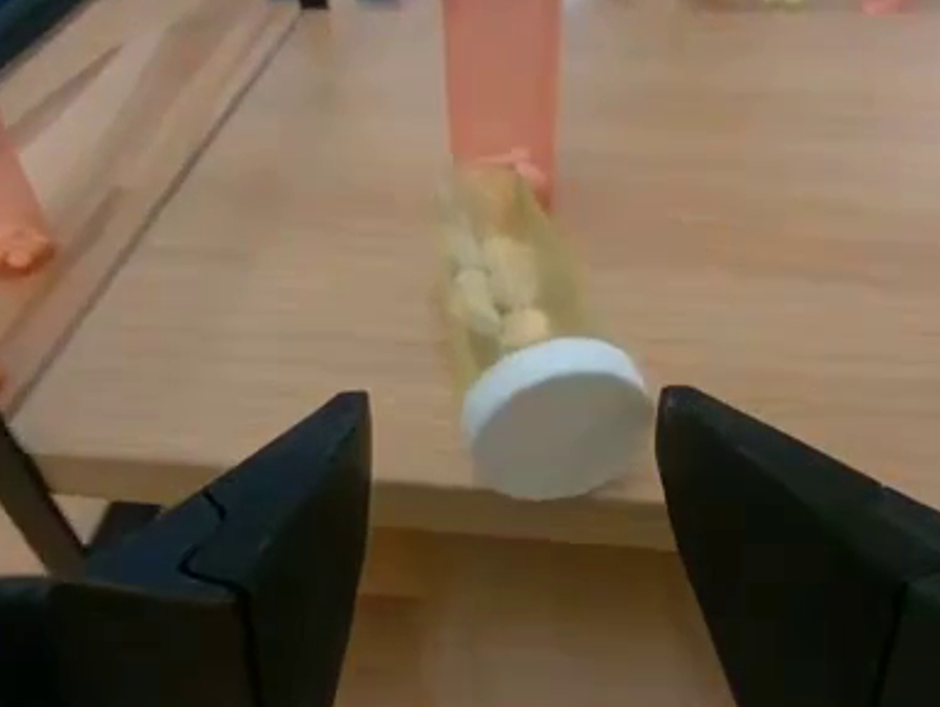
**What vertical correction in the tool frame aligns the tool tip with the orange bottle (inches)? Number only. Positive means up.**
1.8

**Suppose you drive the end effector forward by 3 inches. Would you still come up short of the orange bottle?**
No

